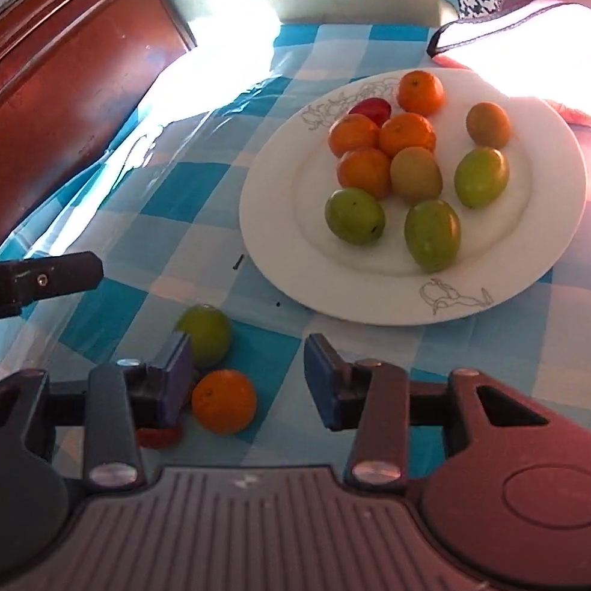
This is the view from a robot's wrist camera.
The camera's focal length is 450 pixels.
Which sits closer to the frame's left border: the small orange at (408, 130) or the fruit at (225, 396)?
the fruit
If pixel rows were numbered from the bottom of the photo upward, which of the fruit at (225, 396) or the small orange at (408, 130) would sit on a lower-numbered row?
the fruit
If a tool sweeps the fruit at (225, 396) rightward in the camera image, does the fruit at (225, 396) get closer to the small orange at (408, 130)?
yes
